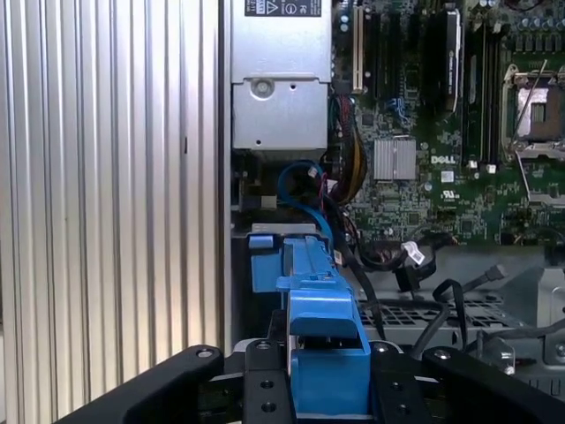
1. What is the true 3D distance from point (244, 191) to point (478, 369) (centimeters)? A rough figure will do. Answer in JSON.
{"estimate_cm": 19}
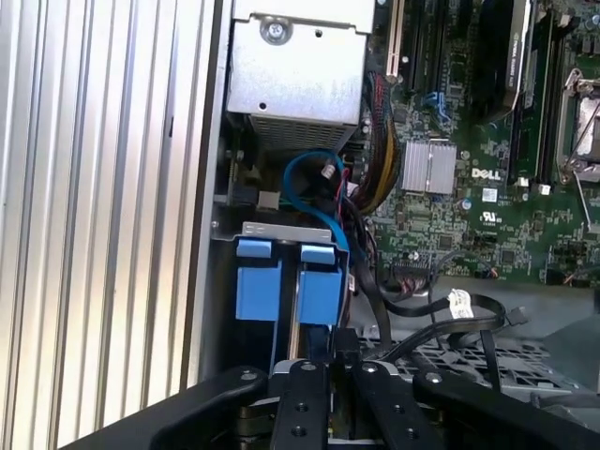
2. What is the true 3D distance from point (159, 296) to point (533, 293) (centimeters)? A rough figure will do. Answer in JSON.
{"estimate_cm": 34}
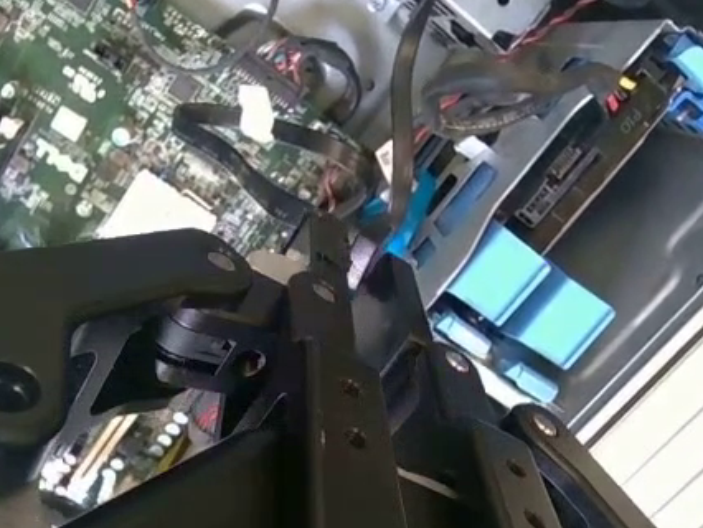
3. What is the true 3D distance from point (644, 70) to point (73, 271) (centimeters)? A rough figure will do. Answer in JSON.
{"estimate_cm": 17}
